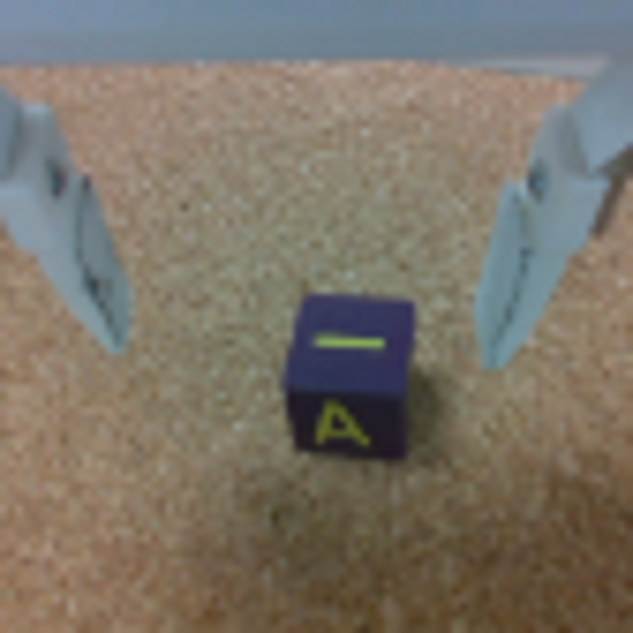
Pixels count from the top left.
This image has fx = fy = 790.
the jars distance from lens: not found
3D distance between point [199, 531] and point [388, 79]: 215 millimeters
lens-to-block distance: 213 millimeters
